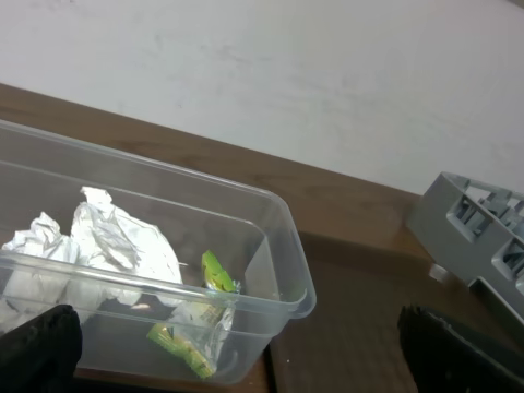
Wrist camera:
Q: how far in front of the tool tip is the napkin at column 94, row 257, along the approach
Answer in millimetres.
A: 135 millimetres
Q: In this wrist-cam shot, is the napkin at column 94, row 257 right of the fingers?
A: No
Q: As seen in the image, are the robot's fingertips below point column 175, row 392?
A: No
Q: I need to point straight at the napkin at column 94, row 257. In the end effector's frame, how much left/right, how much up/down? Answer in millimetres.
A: Left by 101 millimetres and down by 76 millimetres
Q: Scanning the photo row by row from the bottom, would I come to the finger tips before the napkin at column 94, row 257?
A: Yes
